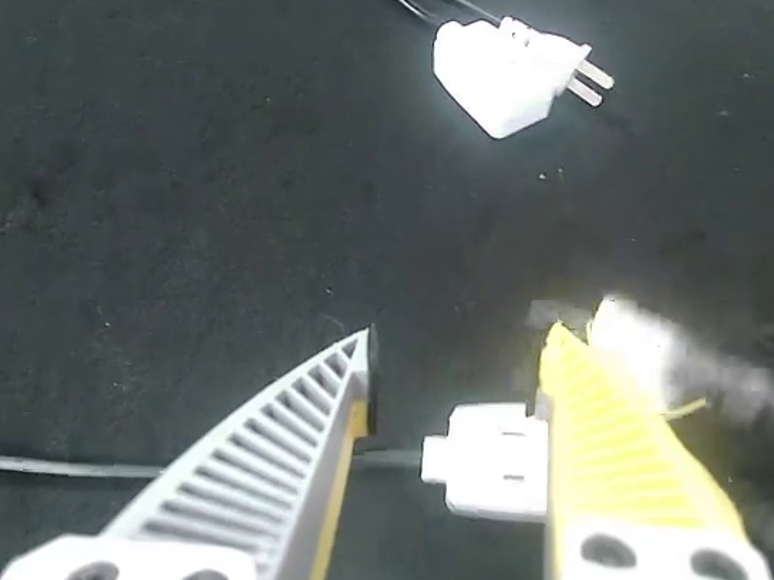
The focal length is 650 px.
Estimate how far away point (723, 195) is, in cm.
25.9
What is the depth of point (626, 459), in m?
0.093
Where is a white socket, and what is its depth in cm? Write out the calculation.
Pixel: (491, 459)
Edge pixels: (482, 517), (486, 404)
Size in the image = √((486 − 482)² + (517 − 404)²) = 113 px
Physical size ≈ 3.0 cm
Distance from the camera = focal length × physical size ÷ size in the image = 650 × 3.0 ÷ 113 = 17.3 cm
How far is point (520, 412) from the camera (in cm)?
18.6
